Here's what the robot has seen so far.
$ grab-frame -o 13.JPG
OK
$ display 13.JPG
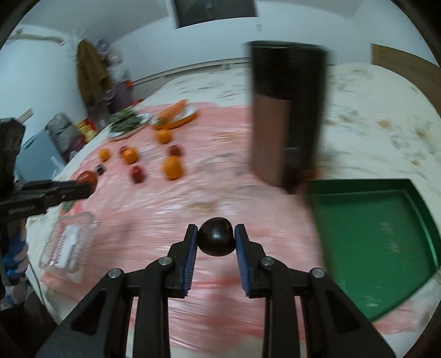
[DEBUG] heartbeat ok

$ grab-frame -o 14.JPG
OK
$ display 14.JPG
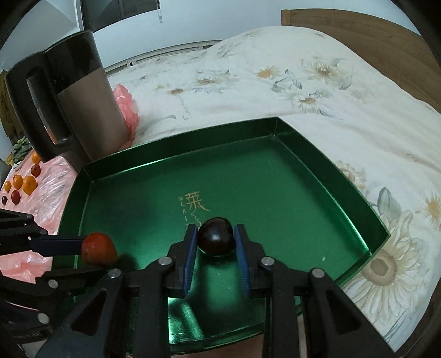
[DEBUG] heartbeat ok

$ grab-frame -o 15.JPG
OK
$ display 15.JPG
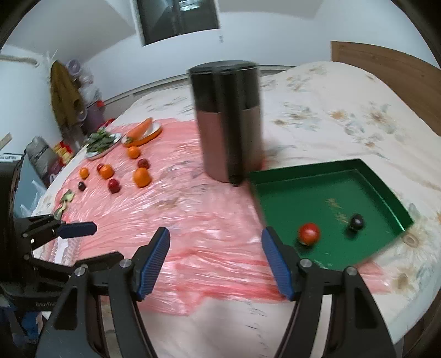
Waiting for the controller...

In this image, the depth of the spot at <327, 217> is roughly 23.9cm.
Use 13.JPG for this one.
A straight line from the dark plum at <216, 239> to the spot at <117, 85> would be 236.8cm long.
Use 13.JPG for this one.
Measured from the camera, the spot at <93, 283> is 16.9cm away.
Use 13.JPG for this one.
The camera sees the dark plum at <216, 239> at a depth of 11.3cm.
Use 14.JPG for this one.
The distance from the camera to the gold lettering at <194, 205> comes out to 16.7cm.
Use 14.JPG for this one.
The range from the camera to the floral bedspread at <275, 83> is 38.2cm.
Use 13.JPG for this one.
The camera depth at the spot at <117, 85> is 162.5cm.
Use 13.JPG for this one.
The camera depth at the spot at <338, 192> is 23.3cm.
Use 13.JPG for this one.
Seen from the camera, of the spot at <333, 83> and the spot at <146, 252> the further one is the spot at <333, 83>.
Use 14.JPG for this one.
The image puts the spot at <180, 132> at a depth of 25.3cm.
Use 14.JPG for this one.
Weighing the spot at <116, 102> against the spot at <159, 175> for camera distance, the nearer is the spot at <159, 175>.
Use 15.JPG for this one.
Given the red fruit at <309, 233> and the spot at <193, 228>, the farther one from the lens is the spot at <193, 228>.
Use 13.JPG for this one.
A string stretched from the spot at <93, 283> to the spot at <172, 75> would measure 221.0cm.
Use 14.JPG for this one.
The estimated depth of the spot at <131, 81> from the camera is 62.1cm.
